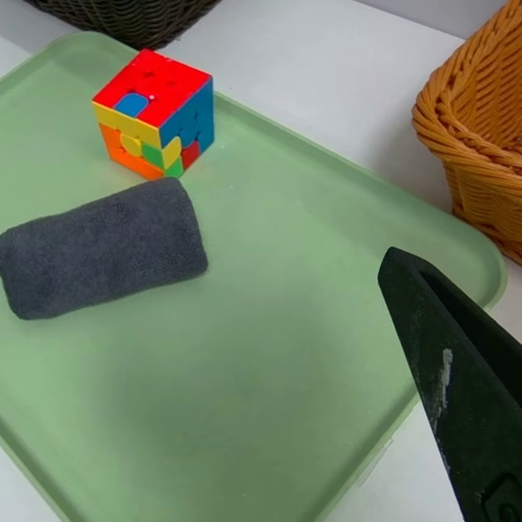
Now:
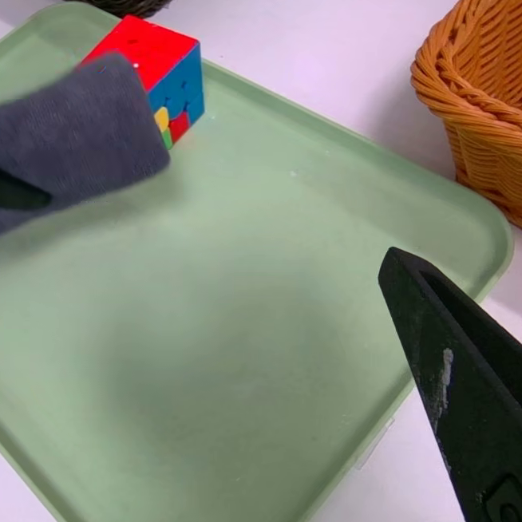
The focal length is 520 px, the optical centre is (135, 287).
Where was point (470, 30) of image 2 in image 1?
[467, 77]
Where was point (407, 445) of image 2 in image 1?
[404, 465]
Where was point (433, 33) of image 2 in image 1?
[433, 78]
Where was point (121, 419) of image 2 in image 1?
[132, 433]
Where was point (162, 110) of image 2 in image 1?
[175, 139]
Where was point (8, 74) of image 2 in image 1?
[26, 98]
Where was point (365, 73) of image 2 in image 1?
[367, 108]
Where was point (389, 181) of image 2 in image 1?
[390, 212]
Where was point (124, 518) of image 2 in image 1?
out of view
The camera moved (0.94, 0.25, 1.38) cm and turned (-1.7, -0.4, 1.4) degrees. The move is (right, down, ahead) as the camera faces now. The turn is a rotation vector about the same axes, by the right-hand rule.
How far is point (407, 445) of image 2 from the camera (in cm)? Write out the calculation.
Same point in image 1: (404, 465)
Lens distortion: small
With the camera's turn undone = (404, 465) rotated by (1.7, 0.4, -1.4) degrees = (410, 442)
Parallax in x = 410 - 407 = 3 px, too small to triangulate
Depth: about 23.5 cm
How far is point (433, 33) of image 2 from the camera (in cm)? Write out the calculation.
Same point in image 1: (433, 78)
Lens distortion: small
With the camera's turn undone = (433, 78) rotated by (1.7, 0.4, -1.4) degrees = (436, 52)
Parallax in y = 52 - 33 = 19 px
Pixels from centre = 52 - 287 = -235 px
Depth = (focal length * move down - pixels from centre * move ahead) / parallax = (520 * 0.25 - (-235) * 1.38) / 19 = (130 - (-324.3)) / 19 = 454.3 / 19 = 23.9 cm
